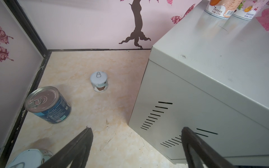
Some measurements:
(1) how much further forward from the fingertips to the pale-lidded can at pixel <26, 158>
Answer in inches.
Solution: 3.0in
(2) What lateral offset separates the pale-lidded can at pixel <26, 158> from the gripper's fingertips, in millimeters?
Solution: Left: 284mm
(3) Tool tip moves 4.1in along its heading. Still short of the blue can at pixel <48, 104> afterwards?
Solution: Yes
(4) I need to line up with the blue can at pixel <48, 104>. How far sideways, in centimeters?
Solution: Left: 26.7cm
